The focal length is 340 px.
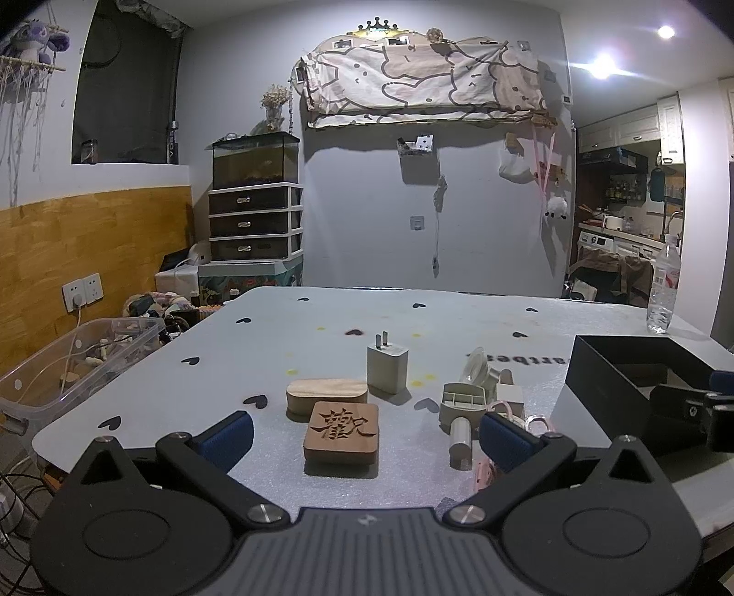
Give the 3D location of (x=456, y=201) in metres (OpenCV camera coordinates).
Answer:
(0.348, -0.514, 1.225)

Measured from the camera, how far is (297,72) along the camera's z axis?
1067 mm

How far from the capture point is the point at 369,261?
135.5 cm

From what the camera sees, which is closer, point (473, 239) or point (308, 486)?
point (308, 486)

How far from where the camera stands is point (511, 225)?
4.002 feet

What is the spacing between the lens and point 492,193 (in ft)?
3.895

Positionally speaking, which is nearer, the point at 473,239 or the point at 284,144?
the point at 284,144

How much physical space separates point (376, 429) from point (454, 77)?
1319mm

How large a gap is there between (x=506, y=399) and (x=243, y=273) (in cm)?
101.7

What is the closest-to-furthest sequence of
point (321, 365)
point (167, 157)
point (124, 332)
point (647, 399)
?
point (647, 399)
point (321, 365)
point (124, 332)
point (167, 157)

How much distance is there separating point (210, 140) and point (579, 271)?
166.9 centimetres

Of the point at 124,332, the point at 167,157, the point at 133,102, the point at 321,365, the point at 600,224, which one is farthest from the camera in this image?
the point at 600,224

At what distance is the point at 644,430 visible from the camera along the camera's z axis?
23.2cm

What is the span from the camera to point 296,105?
1137 mm

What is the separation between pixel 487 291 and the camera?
1.325 m

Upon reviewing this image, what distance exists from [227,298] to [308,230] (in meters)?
0.436

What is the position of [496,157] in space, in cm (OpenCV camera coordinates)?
(50.3, -68.3, 112.8)

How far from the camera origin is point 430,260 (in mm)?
1323

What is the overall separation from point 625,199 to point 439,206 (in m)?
2.637

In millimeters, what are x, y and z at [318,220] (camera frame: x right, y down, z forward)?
(-192, -458, 1321)

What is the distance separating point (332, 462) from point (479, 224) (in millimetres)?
1200

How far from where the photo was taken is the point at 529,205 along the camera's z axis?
3.858 feet

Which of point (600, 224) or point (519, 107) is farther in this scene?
point (600, 224)
